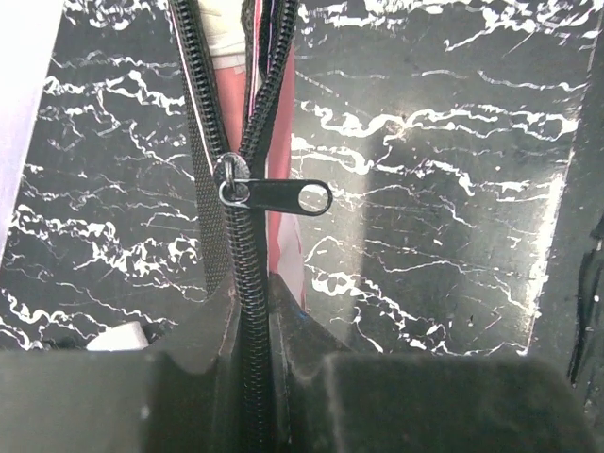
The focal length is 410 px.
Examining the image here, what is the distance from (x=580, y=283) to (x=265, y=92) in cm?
37.3

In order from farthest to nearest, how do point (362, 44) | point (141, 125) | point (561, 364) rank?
point (141, 125) > point (362, 44) > point (561, 364)

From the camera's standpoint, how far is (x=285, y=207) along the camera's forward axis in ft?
0.354

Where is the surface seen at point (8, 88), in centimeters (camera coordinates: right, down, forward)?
(-43.6, -20.7, 56.6)

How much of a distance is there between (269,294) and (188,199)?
412 millimetres

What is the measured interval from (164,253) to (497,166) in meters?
0.379

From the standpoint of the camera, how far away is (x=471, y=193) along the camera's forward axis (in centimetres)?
40.3

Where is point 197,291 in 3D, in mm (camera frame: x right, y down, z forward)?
(-126, 78, 482)

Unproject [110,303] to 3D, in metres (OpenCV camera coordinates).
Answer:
(-0.254, 0.102, 0.519)

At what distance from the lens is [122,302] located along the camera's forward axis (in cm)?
51.4

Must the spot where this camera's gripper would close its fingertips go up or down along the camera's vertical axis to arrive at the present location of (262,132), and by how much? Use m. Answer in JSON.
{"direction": "up", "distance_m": 0.044}

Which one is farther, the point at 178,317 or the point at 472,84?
the point at 178,317

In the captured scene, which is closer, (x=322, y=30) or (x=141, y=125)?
(x=322, y=30)

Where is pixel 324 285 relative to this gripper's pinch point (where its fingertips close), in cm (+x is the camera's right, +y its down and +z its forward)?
(4.0, 4.3, 28.7)

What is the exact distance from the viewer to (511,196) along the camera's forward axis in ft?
1.289

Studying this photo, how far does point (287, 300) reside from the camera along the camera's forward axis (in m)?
0.109

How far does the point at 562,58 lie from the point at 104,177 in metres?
0.539

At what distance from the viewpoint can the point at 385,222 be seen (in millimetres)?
424

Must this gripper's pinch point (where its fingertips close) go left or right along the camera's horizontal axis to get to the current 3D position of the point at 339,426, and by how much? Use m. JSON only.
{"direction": "right", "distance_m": 0.020}

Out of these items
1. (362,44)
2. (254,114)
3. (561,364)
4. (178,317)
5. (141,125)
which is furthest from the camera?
(141,125)

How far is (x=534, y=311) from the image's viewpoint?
378 mm

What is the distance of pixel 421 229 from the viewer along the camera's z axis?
413 mm

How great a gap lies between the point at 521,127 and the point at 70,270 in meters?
0.571

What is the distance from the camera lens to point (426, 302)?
40.4cm

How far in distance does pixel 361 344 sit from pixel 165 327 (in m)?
0.239

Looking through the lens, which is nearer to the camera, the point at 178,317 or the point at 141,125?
the point at 178,317

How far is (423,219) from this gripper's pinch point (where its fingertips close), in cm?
29.8
